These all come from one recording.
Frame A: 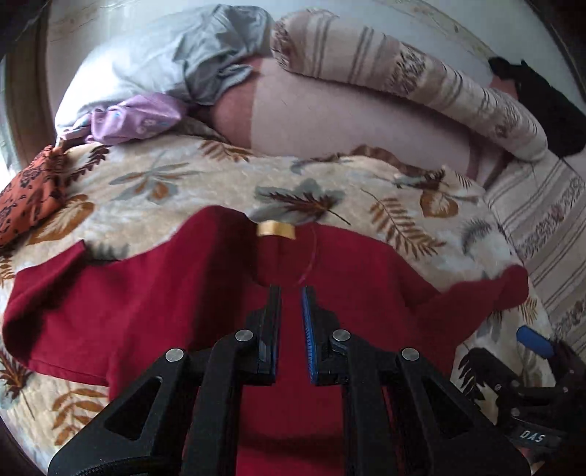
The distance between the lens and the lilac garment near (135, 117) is 314 millimeters.
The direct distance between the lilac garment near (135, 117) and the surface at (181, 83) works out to 118 millimeters.
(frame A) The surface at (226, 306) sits 202 millimeters from the camera.
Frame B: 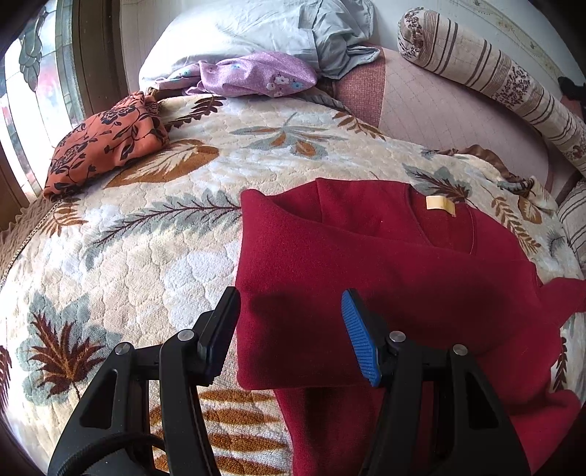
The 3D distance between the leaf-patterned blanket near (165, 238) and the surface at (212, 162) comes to 126 millimeters.
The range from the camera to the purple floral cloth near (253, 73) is 314 millimeters.
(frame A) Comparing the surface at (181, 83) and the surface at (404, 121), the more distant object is the surface at (404, 121).
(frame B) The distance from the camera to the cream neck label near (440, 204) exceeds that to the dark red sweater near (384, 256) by 67 millimeters.
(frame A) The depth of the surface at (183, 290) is 180 millimeters.
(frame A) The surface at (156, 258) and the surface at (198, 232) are 67 millimeters apart.
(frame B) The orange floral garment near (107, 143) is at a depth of 225 millimeters.
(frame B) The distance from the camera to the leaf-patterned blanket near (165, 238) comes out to 188 millimeters.
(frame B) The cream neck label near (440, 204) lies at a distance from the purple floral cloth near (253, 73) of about 362 millimeters.
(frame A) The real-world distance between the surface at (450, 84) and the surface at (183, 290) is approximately 532 millimeters.
